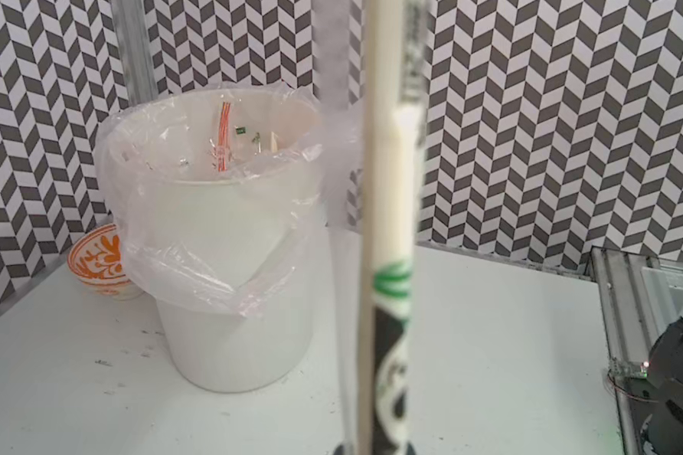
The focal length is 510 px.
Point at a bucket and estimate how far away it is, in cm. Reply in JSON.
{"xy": [214, 203], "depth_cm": 39.1}
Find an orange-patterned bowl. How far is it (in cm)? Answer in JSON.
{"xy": [96, 267], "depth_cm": 59.4}
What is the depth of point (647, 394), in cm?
52.0
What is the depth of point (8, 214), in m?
0.61
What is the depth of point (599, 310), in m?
0.63
